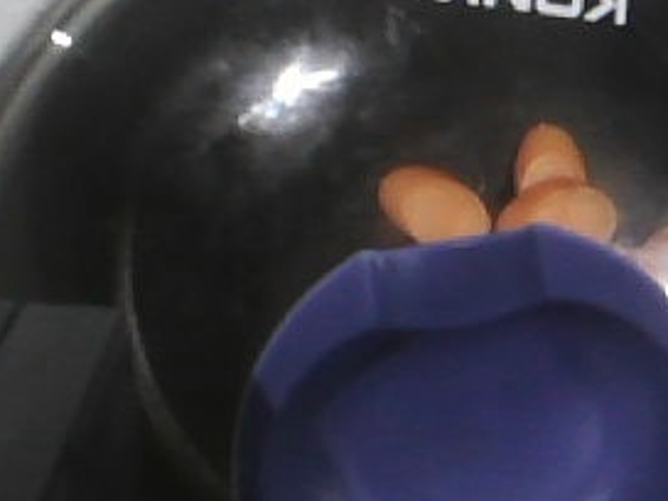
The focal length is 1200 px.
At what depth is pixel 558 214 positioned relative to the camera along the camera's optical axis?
27.2cm

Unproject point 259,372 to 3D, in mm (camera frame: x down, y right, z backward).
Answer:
(15, -9, -151)

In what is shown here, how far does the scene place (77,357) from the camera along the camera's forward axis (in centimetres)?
10.3

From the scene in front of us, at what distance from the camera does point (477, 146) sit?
277 millimetres

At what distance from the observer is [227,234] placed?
0.26m

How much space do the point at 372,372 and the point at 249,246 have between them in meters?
0.12

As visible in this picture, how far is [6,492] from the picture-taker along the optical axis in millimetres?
88

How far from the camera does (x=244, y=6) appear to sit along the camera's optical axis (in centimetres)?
20.0

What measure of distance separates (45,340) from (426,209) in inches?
7.21

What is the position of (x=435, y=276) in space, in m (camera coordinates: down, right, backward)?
(0.003, 0.012, -0.148)

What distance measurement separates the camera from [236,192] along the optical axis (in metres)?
0.26

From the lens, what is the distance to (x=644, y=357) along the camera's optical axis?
0.478 ft

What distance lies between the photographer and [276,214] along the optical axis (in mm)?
267

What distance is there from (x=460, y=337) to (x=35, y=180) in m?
0.08

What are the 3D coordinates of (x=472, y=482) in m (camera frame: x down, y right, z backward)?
(0.029, 0.017, -0.153)
